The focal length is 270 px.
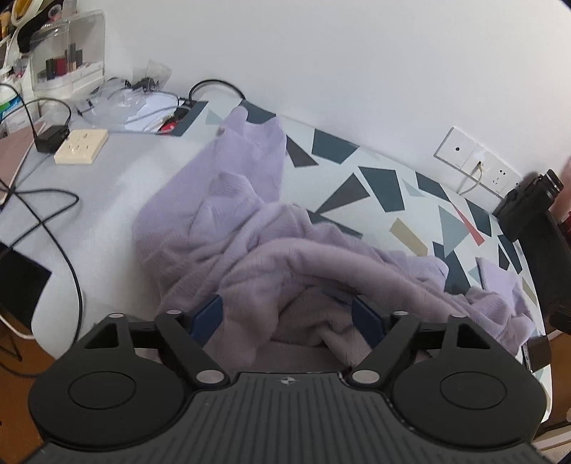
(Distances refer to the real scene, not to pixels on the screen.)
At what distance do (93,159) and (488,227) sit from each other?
2.993 feet

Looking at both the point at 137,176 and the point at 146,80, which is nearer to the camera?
the point at 137,176

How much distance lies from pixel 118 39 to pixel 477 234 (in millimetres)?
1045

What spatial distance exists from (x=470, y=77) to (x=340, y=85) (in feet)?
1.012

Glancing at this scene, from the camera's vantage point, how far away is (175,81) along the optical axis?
0.535 m

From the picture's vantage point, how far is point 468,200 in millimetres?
622

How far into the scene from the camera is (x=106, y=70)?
501mm

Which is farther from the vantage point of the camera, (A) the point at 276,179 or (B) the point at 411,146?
(B) the point at 411,146

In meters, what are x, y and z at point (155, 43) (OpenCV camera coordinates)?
(-0.316, -0.462, 0.457)

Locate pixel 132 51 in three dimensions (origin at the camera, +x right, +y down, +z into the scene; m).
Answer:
(-0.393, -0.466, 0.469)

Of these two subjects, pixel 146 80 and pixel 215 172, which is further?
pixel 146 80

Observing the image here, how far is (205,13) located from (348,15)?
30.5 centimetres

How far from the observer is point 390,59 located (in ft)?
1.426

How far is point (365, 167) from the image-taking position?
21.14 inches

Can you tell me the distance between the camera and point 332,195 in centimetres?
44.6

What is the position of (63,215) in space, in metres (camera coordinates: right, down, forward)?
(-0.312, -0.027, 0.273)

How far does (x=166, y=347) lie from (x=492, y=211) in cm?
88.4

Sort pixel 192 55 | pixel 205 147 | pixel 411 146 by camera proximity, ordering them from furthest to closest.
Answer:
pixel 411 146 → pixel 192 55 → pixel 205 147

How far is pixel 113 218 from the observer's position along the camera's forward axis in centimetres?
29.8

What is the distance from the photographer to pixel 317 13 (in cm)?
39.2

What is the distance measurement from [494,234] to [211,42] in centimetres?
85.8

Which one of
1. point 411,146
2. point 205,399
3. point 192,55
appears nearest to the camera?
point 205,399

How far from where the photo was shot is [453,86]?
17.13 inches
